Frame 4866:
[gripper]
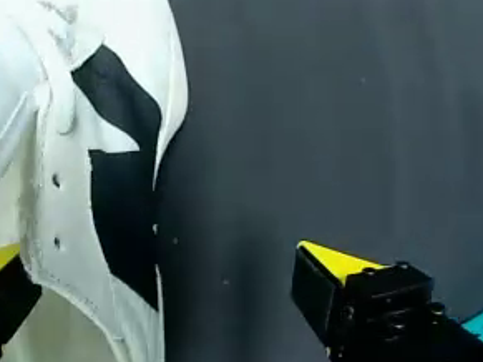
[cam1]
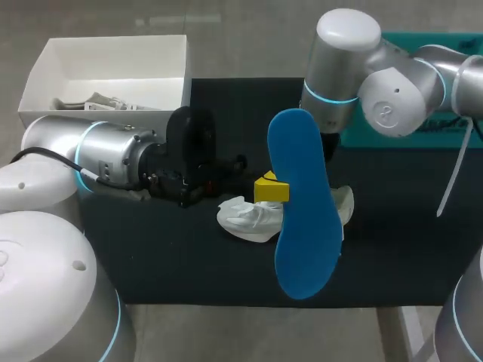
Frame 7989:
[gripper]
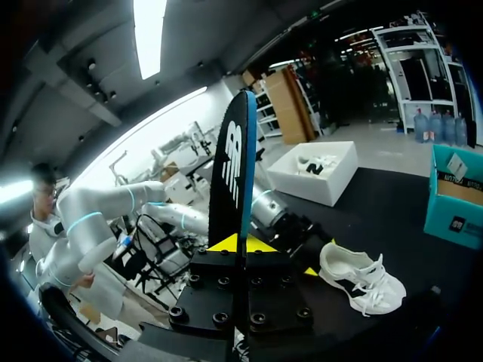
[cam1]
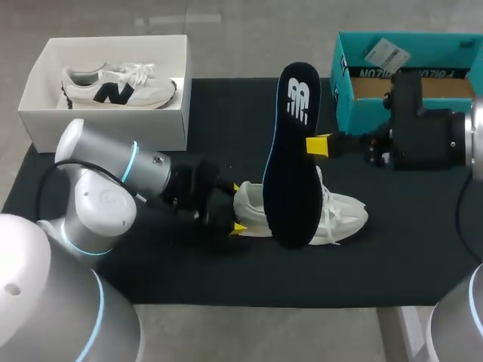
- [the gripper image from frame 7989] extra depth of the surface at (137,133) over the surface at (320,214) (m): 3.228
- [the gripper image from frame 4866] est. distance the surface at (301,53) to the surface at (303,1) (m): 0.035
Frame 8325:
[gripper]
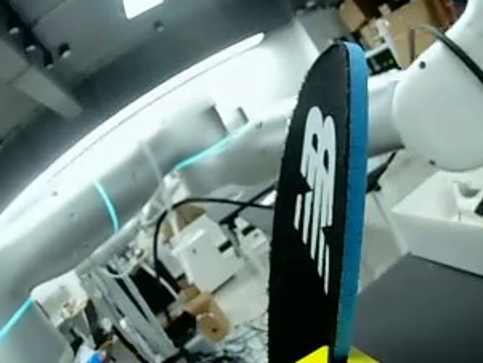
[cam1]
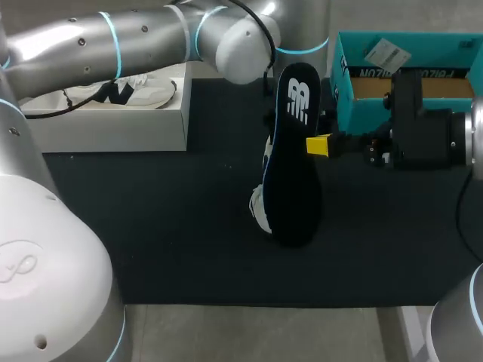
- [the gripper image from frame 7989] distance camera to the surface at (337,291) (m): 0.286
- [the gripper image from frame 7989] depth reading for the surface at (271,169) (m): 0.849
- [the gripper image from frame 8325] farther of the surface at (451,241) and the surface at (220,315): surface at (220,315)
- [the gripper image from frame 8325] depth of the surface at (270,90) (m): 4.825
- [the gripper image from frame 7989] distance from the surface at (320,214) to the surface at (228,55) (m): 5.155
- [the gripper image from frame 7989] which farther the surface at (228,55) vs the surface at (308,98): surface at (228,55)
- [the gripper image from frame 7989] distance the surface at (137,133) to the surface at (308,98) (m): 4.563
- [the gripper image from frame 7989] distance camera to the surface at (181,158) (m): 4.169
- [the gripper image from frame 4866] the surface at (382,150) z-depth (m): 0.209
